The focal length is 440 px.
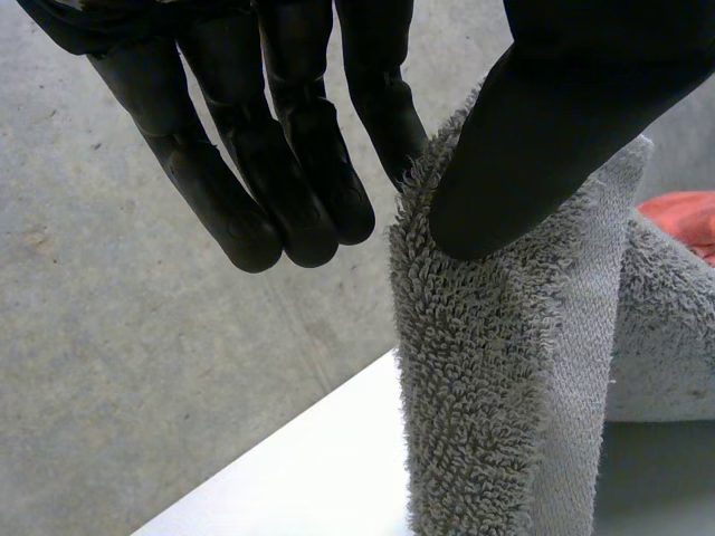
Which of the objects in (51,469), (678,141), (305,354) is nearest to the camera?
(51,469)

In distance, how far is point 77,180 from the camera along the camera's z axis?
56.7 centimetres

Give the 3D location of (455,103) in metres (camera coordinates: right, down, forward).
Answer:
(0.192, -0.334, 0.866)

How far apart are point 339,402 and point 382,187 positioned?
0.379 m

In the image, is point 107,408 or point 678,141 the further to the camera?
point 678,141

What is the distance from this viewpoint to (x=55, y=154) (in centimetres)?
55.5

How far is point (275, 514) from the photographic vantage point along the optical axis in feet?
1.695

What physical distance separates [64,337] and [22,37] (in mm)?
378

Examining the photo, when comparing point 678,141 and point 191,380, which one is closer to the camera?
point 191,380

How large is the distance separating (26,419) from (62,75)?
1.443 ft

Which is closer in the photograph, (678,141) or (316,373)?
(316,373)

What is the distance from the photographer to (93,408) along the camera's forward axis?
1.907 feet

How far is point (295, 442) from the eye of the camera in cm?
64.3

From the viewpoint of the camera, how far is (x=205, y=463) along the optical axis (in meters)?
0.652

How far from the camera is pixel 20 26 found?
537mm

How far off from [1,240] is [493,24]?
93.9 cm

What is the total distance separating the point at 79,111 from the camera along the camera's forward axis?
0.567 m

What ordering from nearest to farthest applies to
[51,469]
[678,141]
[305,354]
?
[51,469] < [305,354] < [678,141]

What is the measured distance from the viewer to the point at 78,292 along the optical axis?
0.571 m

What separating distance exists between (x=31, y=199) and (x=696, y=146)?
131.4 cm

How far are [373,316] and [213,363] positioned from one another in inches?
11.14

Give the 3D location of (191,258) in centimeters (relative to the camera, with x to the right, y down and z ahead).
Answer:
(-24.2, -1.9, 63.6)

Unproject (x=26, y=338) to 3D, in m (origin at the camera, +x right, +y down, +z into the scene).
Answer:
(-0.417, 0.084, 0.545)
